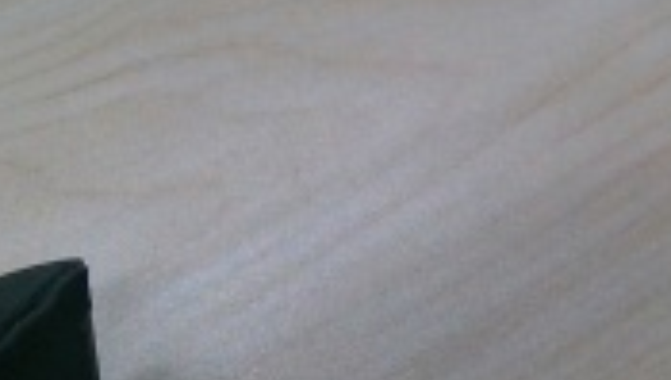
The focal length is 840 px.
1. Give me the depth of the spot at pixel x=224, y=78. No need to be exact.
0.13 metres
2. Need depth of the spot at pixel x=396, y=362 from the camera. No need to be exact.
0.10 metres
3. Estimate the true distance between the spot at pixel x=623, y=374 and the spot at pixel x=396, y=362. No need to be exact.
0.03 metres
